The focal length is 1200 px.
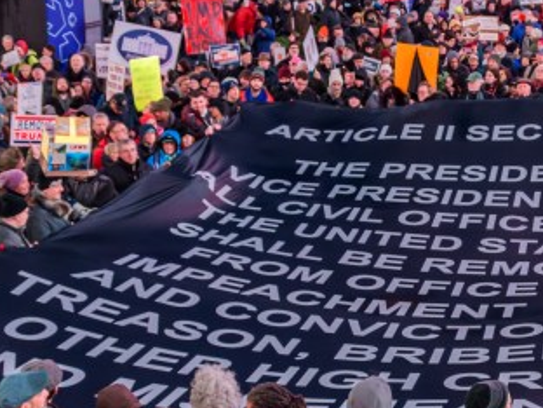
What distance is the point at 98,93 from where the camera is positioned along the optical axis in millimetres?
17835

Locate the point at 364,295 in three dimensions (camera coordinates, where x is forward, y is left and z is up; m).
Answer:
(8.78, -0.68, -0.67)

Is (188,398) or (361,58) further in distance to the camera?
(361,58)

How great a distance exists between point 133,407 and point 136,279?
268 cm

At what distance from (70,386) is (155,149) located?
572cm

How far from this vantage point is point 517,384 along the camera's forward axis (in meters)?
7.13

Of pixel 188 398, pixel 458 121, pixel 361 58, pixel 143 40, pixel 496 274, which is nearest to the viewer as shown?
pixel 188 398

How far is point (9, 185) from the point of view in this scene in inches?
420

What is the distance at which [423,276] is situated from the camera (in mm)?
8991

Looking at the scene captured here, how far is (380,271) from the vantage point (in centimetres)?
913

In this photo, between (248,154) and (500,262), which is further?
(248,154)

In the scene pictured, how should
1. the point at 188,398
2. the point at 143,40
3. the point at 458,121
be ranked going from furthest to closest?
the point at 143,40 → the point at 458,121 → the point at 188,398

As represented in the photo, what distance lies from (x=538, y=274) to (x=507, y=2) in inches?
839

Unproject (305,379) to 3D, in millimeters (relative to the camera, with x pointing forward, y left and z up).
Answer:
(7584, -212, -1110)

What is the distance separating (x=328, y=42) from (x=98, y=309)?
46.2ft

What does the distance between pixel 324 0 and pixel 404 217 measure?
2082 centimetres

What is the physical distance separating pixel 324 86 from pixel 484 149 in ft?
23.6

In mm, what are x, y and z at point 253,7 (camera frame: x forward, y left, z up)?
(26706, 360, 4233)

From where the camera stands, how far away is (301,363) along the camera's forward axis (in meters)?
7.82

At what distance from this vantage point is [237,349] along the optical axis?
8069 mm

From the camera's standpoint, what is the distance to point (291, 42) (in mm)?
23241

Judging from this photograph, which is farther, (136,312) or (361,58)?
(361,58)

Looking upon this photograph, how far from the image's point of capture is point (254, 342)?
26.7 feet
